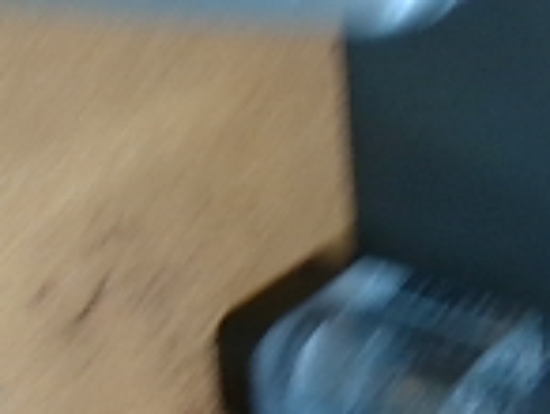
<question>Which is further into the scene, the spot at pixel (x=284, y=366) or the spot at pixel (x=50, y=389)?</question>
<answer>The spot at pixel (x=284, y=366) is the farther one.</answer>
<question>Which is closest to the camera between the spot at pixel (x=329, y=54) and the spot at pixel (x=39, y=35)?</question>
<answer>The nearer one is the spot at pixel (x=39, y=35).</answer>
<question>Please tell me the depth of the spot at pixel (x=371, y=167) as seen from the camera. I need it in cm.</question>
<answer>Around 70.6 cm.</answer>
